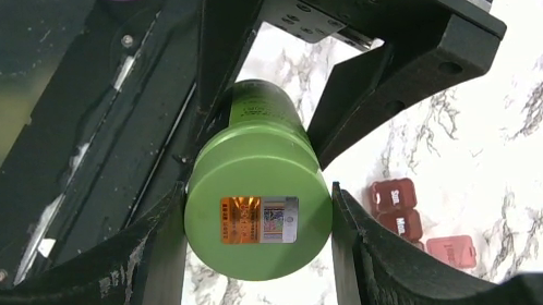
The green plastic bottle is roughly 46 mm across.
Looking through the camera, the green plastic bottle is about 139 mm away.
